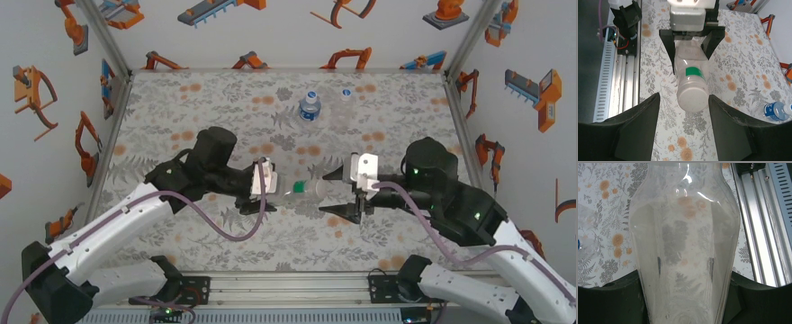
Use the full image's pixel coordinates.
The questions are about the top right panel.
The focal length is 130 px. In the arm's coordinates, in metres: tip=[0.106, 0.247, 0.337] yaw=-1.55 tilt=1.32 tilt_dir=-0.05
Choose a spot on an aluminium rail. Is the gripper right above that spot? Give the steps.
Aluminium rail: pixel (622, 67)
Going straight down, the gripper lands at: (682, 98)
Error right in the picture ≈ -0.159 m
Error up in the picture ≈ 0.204 m
Picture right, in the arm's axes = (cos(yaw), sin(yaw)) = (cos(-1.55), sin(-1.55)) = (0.021, -1.000)
Picture up, in the arm's axes = (-sin(yaw), cos(yaw)) = (1.000, 0.021)
Move = error right × picture right + error up × picture up = -0.159 × (0.021, -1.000) + 0.204 × (1.000, 0.021) = (0.201, 0.163) m
New position = tip + move = (0.106, 0.247) + (0.201, 0.163) = (0.307, 0.410) m
Length of the move = √(0.201² + 0.163²) = 0.259 m
Lined up (within 0.02 m)? 0.259 ≥ 0.02, so no
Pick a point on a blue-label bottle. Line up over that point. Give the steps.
Blue-label bottle: pixel (773, 111)
Going straight down, the gripper lands at: (682, 98)
Error right in the picture ≈ 0.361 m
Error up in the picture ≈ 0.047 m (measured parallel to the ground, though from here the point appears below the landing spot)
Picture right, in the arm's axes = (cos(yaw), sin(yaw)) = (cos(-1.55), sin(-1.55)) = (0.021, -1.000)
Picture up, in the arm's axes = (-sin(yaw), cos(yaw)) = (1.000, 0.021)
Move = error right × picture right + error up × picture up = 0.361 × (0.021, -1.000) + 0.047 × (1.000, 0.021) = (0.055, -0.360) m
New position = tip + move = (0.106, 0.247) + (0.055, -0.360) = (0.161, -0.113) m
Length of the move = √(0.055² + (-0.360)²) = 0.364 m
Lined up to begin with (within 0.02 m)? 0.364 ≥ 0.02, so no
